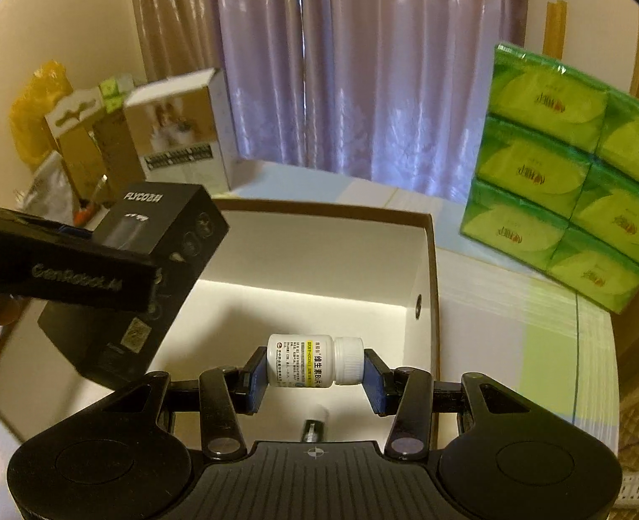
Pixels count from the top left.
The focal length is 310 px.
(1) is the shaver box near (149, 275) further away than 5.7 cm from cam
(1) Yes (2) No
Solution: 1
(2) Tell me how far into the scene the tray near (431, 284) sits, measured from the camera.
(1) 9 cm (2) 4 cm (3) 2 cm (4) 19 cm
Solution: 4
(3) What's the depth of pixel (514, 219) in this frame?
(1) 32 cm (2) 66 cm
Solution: 1
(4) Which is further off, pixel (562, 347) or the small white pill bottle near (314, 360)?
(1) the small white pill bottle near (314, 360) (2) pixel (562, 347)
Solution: 2
